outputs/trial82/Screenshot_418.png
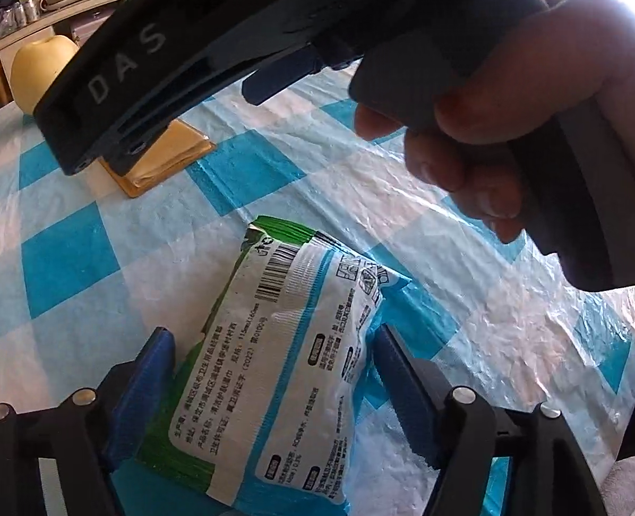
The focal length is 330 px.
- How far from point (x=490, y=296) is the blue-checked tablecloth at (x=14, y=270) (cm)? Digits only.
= 25.3
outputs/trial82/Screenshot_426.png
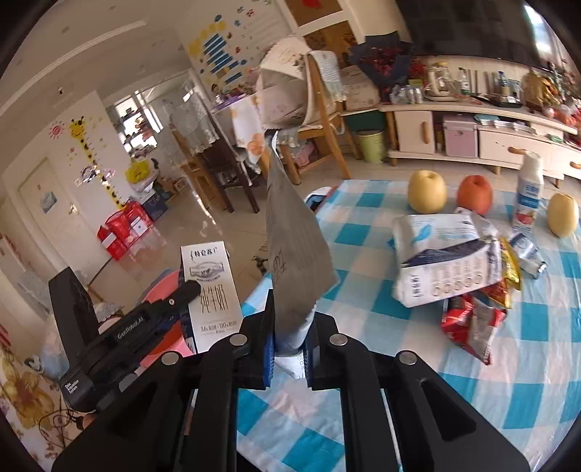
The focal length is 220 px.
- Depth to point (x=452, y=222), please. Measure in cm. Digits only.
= 25.6
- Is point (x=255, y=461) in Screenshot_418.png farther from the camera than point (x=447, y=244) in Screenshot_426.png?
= Nope.
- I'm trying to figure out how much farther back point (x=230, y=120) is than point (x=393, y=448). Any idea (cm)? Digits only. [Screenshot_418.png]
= 10.1
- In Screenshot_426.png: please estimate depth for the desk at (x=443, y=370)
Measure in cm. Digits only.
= 17.7
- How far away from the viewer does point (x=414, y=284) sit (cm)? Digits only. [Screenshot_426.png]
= 22.3
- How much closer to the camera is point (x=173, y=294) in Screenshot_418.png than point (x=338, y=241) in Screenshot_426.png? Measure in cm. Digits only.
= 27.4
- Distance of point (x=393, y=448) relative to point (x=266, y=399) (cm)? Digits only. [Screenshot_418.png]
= 5.5
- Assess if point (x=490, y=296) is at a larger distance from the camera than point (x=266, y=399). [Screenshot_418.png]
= Yep.
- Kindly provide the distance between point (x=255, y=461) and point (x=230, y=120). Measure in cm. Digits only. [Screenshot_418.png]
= 20.4
